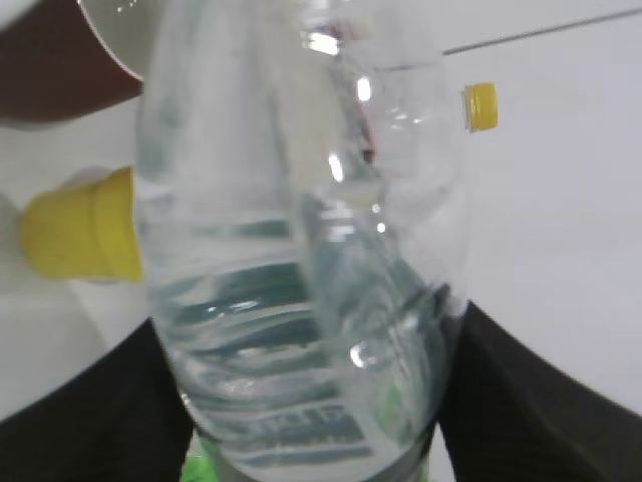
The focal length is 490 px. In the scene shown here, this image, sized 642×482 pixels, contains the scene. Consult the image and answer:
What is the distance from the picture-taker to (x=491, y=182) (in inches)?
17.59

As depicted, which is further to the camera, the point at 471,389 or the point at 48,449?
the point at 471,389

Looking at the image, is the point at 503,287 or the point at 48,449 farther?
the point at 503,287

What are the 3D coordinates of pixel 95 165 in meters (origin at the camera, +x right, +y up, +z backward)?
(-0.131, 0.033, -0.286)

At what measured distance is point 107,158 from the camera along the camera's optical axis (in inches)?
11.65

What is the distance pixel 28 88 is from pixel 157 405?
187mm

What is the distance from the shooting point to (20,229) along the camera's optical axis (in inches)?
9.26

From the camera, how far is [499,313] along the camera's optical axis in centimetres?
46.3

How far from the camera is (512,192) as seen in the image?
447 millimetres

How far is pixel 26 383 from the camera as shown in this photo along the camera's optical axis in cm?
22.8

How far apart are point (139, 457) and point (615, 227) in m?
0.475

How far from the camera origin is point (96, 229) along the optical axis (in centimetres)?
24.1

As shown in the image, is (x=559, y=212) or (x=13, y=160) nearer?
(x=13, y=160)

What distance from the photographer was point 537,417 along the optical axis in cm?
6.8

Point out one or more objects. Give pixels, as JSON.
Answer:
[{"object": "yellow bottle cap", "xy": [482, 107]}, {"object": "cestbon", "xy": [300, 251]}]

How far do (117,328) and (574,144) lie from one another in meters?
0.397

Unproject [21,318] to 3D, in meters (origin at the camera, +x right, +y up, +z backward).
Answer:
(-0.139, -0.044, -0.229)

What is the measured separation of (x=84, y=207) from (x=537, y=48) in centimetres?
37.7
